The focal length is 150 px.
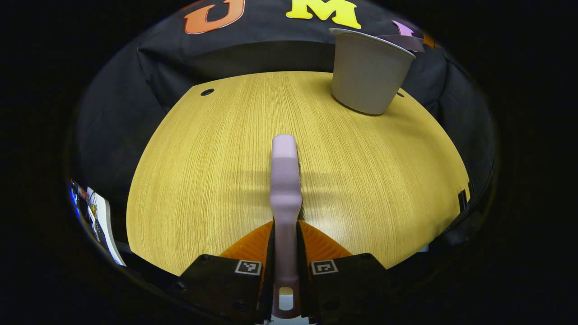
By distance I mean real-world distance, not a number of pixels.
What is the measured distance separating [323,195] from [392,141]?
0.647ft

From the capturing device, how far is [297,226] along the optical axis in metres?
0.13

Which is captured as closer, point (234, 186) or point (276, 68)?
point (234, 186)

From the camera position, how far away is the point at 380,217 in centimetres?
16.0

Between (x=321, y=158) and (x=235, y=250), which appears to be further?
(x=321, y=158)

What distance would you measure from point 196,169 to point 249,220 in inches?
5.16

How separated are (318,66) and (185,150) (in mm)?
552

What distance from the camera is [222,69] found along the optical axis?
0.38 metres

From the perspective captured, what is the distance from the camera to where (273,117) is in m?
0.26

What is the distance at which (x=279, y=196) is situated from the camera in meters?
0.14

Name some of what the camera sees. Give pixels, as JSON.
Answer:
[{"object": "broom", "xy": [284, 180]}]

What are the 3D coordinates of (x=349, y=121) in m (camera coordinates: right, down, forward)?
(0.121, -0.099, 0.255)

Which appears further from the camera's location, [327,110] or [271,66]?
[271,66]

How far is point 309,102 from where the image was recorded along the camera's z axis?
288mm

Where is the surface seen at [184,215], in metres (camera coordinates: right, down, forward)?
(-0.157, 0.087, 0.165)

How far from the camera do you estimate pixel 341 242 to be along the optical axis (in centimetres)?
14.7

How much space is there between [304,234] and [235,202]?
0.353 ft

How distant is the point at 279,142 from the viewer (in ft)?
0.57
